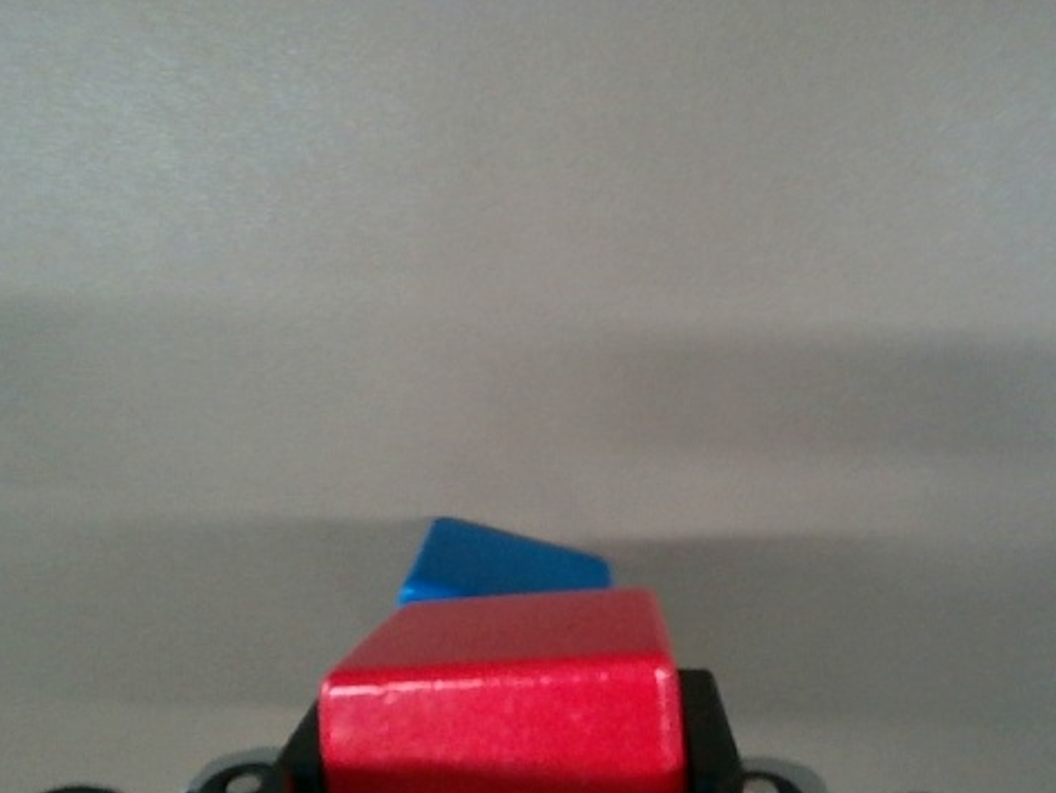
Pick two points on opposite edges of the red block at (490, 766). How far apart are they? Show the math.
Real span ≈ 5.0 cm
Edge pixels: (329, 775), (684, 757)
Span in the image = √((684 - 329)² + (775 - 757)²) = 355 px
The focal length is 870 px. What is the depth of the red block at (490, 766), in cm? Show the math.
Depth = focal length · real span / span in the image = 870 · 5.0 / 355 = 12.3 cm
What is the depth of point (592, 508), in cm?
23.5
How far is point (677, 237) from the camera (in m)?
0.224
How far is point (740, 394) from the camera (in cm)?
23.1
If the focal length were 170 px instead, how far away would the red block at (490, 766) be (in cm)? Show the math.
Depth = focal length · real span / span in the image = 170 · 5.0 / 355 = 2.4 cm
